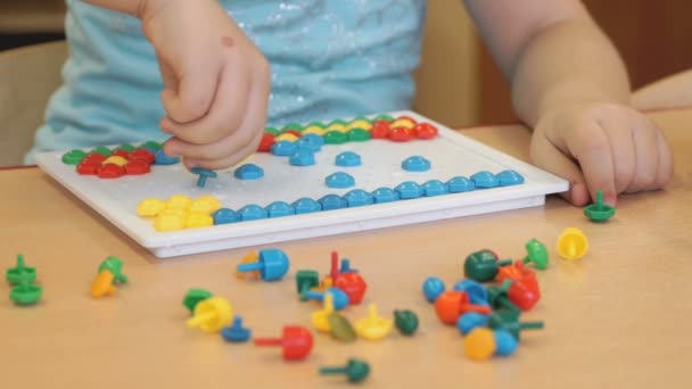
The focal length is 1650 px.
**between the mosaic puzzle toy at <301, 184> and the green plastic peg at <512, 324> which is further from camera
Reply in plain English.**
Comparing the green plastic peg at <512, 324> and the mosaic puzzle toy at <301, 184>, the more distant object is the mosaic puzzle toy.

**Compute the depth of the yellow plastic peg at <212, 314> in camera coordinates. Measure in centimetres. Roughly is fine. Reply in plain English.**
In camera coordinates, the yellow plastic peg at <212, 314> has a depth of 68 cm.

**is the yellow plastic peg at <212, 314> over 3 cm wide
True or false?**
False

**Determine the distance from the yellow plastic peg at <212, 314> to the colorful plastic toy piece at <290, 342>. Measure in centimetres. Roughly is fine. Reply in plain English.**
The yellow plastic peg at <212, 314> and the colorful plastic toy piece at <290, 342> sit about 4 cm from each other.

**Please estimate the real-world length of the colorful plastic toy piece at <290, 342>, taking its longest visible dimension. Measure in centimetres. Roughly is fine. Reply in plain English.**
Measured end to end, the colorful plastic toy piece at <290, 342> is approximately 2 cm.

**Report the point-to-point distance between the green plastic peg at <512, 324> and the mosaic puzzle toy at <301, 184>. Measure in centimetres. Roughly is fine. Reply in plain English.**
The direct distance between the green plastic peg at <512, 324> and the mosaic puzzle toy at <301, 184> works out to 21 cm.

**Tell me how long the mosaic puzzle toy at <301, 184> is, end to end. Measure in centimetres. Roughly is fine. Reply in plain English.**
Physically, the mosaic puzzle toy at <301, 184> is about 26 cm in length.

